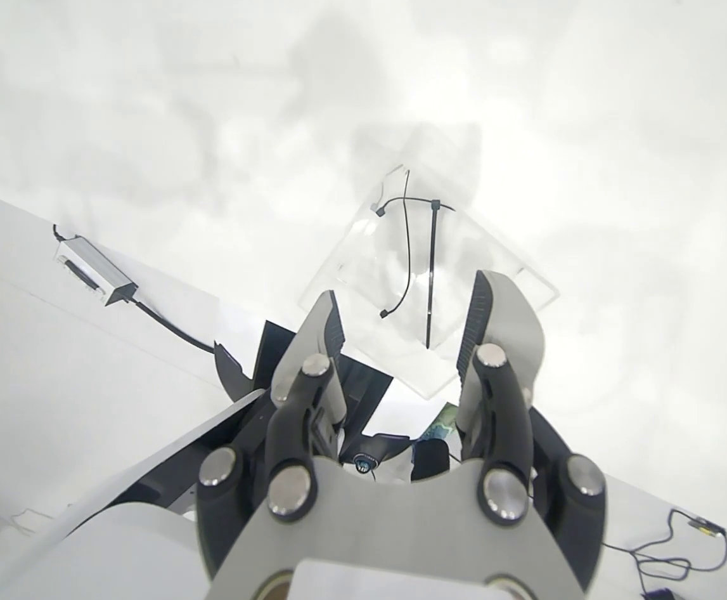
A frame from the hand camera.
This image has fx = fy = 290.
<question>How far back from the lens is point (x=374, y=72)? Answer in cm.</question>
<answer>13.6 cm</answer>
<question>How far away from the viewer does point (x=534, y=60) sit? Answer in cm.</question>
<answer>11.3 cm</answer>
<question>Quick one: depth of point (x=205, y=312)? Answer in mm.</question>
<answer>1232 mm</answer>
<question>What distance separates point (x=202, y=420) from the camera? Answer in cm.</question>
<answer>157.9 cm</answer>
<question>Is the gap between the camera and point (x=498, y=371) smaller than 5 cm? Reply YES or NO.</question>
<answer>NO</answer>
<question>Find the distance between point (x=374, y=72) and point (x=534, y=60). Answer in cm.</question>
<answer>7.4 cm</answer>
